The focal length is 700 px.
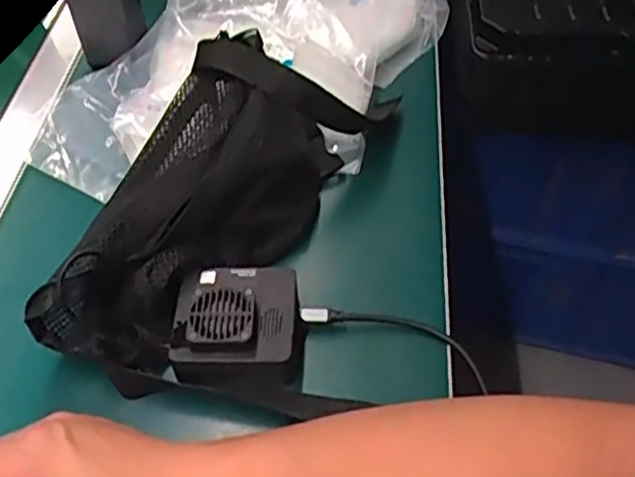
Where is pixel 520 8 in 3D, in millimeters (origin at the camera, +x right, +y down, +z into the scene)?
(196, -222, 671)

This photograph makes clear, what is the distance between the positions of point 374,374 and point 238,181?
159 millimetres

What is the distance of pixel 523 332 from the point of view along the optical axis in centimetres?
118.1

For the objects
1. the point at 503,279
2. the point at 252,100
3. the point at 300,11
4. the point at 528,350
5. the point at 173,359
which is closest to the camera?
the point at 173,359

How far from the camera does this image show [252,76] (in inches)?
19.24

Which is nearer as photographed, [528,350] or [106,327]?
[106,327]

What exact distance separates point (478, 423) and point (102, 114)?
1.283ft

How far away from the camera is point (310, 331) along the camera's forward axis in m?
0.46

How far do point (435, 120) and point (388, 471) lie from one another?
0.31 m

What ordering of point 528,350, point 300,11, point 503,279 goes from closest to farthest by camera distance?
1. point 300,11
2. point 503,279
3. point 528,350

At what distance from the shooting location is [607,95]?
2.401ft

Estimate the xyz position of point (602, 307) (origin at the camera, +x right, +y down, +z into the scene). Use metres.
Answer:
(0.440, 0.106, 1.076)

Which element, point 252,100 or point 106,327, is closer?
point 106,327

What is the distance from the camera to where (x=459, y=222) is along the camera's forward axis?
100.5cm

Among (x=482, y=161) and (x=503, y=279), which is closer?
(x=482, y=161)

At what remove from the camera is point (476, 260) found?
3.482 ft

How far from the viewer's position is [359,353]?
45.6 cm

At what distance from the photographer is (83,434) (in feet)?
1.15

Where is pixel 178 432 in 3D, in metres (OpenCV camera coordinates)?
(-0.088, 0.122, 0.441)

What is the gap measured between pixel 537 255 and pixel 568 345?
25.1 cm

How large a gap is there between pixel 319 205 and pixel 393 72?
154 millimetres

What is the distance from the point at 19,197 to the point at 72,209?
0.148 feet

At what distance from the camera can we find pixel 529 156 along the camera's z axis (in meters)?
0.85
